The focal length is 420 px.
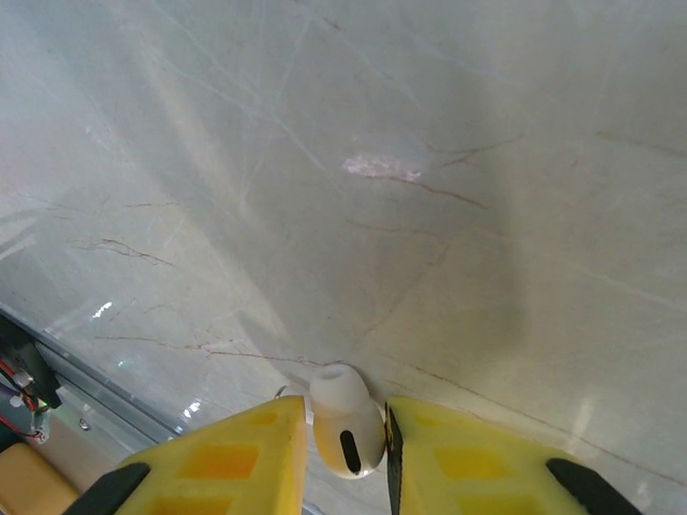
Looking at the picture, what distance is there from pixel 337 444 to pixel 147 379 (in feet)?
0.38

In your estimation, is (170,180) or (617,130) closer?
(617,130)

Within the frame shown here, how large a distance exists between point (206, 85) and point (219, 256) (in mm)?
39

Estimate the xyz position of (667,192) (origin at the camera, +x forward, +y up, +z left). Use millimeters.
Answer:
(45, 7, -36)

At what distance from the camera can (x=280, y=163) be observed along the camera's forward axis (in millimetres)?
73

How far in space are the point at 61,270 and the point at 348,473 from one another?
13.5 centimetres

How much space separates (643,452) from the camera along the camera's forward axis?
0.210ft

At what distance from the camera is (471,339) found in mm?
70

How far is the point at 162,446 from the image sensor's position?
0.07 m

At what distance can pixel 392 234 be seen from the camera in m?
0.07

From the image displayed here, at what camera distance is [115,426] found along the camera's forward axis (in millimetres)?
252

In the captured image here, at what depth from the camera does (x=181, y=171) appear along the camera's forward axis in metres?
0.09

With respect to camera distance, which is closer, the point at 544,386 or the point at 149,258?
the point at 544,386

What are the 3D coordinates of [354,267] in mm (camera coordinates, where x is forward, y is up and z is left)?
(76, -2, -3)

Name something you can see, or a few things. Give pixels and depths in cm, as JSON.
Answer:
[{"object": "white earbud", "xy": [346, 430], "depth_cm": 8.8}]

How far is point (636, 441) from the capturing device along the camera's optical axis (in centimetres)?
6.4

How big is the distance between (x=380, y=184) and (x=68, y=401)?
1.036ft

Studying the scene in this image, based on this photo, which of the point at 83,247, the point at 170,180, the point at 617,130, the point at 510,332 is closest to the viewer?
the point at 617,130
